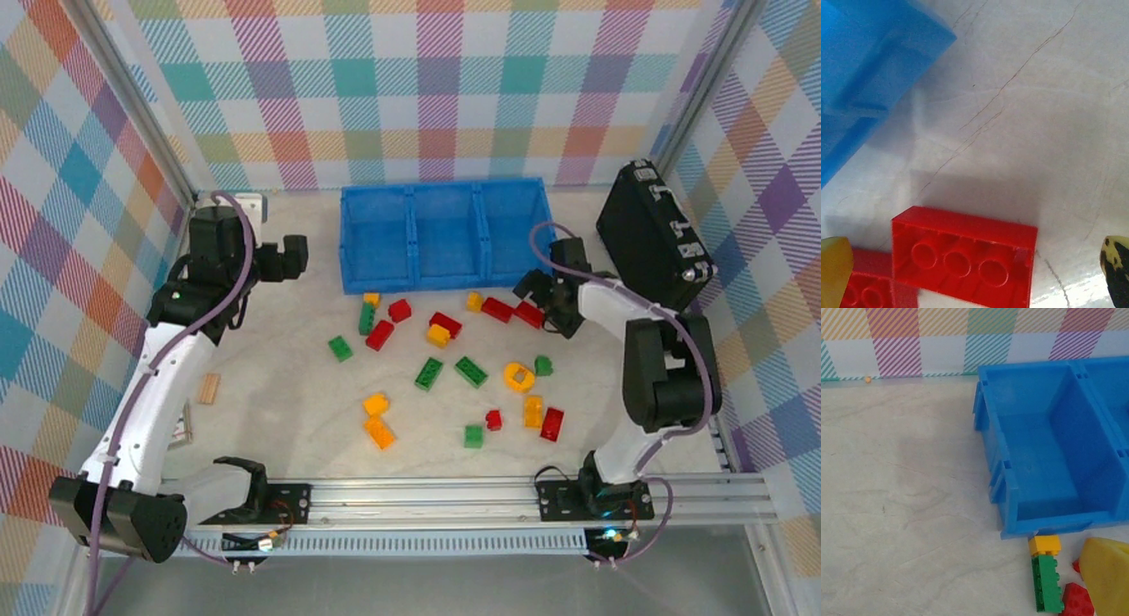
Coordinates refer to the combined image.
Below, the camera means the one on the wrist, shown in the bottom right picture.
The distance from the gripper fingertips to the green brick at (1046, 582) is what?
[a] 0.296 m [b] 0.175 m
a

